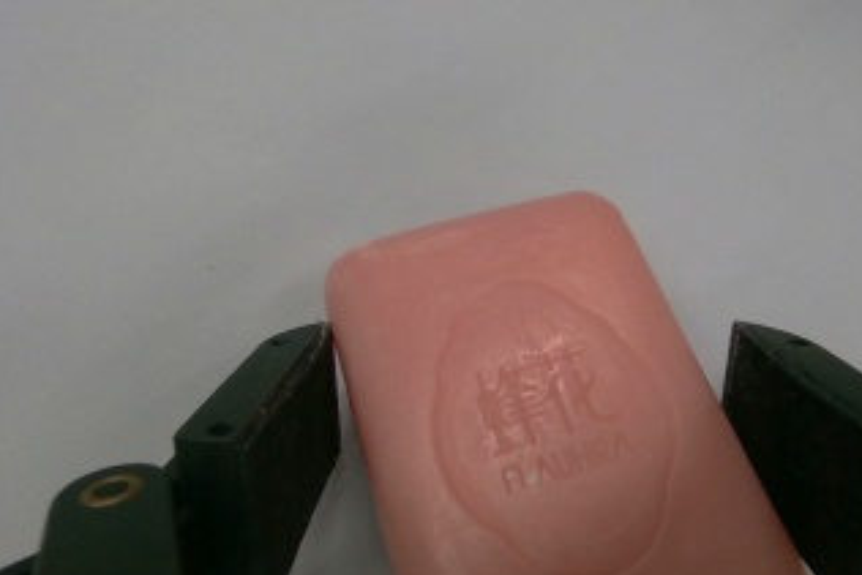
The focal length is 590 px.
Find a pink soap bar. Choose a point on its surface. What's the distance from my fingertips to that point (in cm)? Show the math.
Where the fingertips would meet: at (517, 366), depth ≈ 11.4 cm
Pink soap bar: at (585, 535), depth ≈ 8.0 cm
Ahead = object depth - fingertip depth = 8.0 - 11.4 = -3.4 cm
Right of the fingertips ≈ 0.6 cm
Down from the fingertips ≈ 2.1 cm
Straight-line distance = sqrt(ahead^2 + right^2 + down^2) = sqrt((-3.4)^2 + 0.6^2 + 2.1^2) = 4.0 cm
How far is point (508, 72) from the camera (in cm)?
15.1
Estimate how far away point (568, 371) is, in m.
0.089
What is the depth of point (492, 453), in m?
0.084
